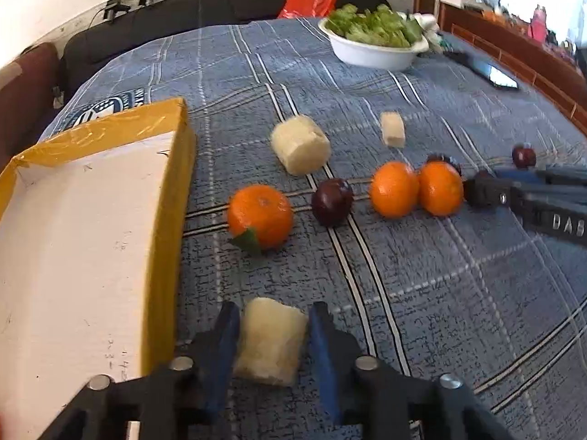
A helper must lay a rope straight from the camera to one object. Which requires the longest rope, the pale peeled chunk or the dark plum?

the dark plum

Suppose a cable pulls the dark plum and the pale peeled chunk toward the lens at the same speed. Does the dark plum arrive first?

no

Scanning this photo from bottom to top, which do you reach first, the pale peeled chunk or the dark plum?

the pale peeled chunk

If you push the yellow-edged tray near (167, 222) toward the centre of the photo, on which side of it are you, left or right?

left

